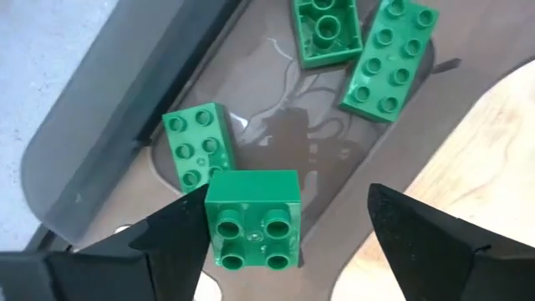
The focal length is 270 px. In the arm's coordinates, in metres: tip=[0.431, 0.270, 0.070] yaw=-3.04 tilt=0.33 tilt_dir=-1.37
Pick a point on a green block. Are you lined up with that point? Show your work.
Green block: pixel (253, 230)
Where the gripper would land: (294, 200)
Gap right in the picture ~ -0.015 m
Gap up in the picture ~ -0.007 m
Picture right, in the arm's axes = (cos(yaw), sin(yaw)) = (cos(-3.04), sin(-3.04)) = (-0.995, -0.101)
Picture up, in the arm's axes = (-sin(yaw), cos(yaw)) = (0.101, -0.995)
Move = gap right * picture right + gap up * picture up = -0.015 * (-0.995, -0.101) + (-0.007) * (0.101, -0.995) = (0.014, 0.008) m
New position = tip + move = (0.431, 0.270) + (0.014, 0.008) = (0.445, 0.278) m
Length of the move = sqrt(0.014**2 + 0.008**2) = 0.016 m
Lined up (within 0.02 m)? 0.016 < 0.02, so yes
